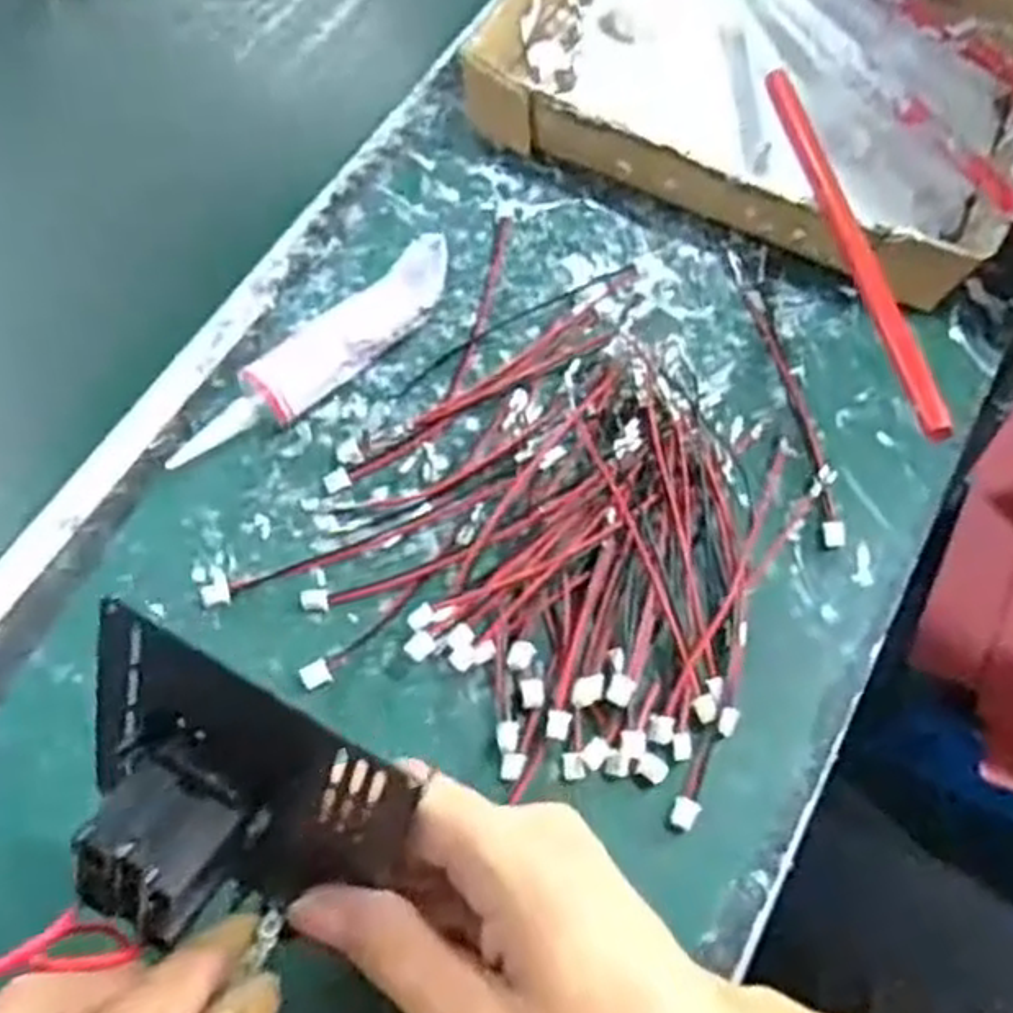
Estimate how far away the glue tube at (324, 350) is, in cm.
39.8
